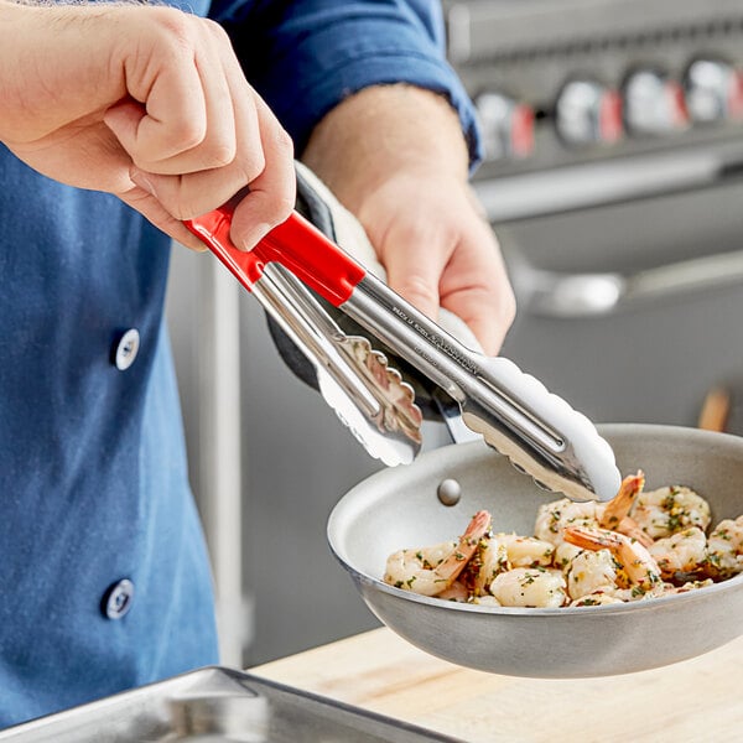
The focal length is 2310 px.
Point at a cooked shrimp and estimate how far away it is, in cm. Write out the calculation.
Pixel: (592, 514)
Endpoints: (534, 525), (632, 505)
Apparent size = √((632 - 534)² + (525 - 505)²) = 100 px
Actual size ≈ 4.3 cm
Depth = focal length × actual size / apparent size = 2310 × 4.3 / 100 = 99.3 cm
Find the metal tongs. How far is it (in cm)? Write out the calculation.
Pixel: (438, 359)
Endpoints: (223, 207), (617, 486)
Apparent size = √((617 - 223)² + (486 - 207)²) = 483 px
Actual size ≈ 18.4 cm
Depth = focal length × actual size / apparent size = 2310 × 18.4 / 483 = 88.0 cm
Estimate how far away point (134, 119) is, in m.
0.813
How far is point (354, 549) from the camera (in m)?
0.955
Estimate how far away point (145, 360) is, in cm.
110.6
